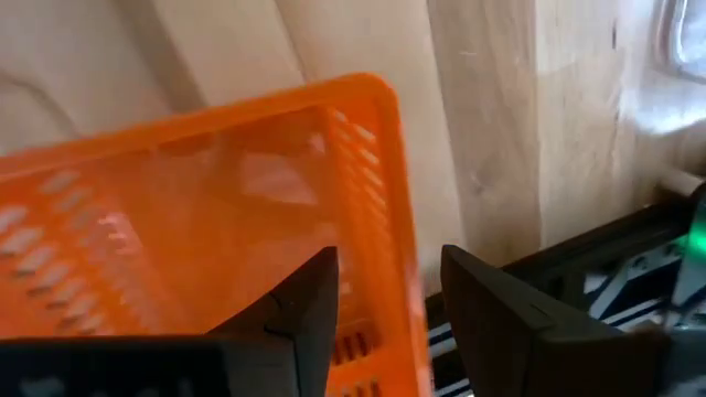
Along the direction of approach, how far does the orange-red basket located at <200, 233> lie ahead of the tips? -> 38 mm
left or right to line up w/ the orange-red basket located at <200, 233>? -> left
